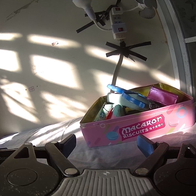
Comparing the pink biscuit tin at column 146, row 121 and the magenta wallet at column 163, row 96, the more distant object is the magenta wallet.
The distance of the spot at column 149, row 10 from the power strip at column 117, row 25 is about 6.0in.
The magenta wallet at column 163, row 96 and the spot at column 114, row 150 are 8.7in apart.
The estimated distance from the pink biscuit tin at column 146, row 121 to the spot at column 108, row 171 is 8.8in.
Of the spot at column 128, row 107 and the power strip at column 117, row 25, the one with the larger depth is the power strip at column 117, row 25.
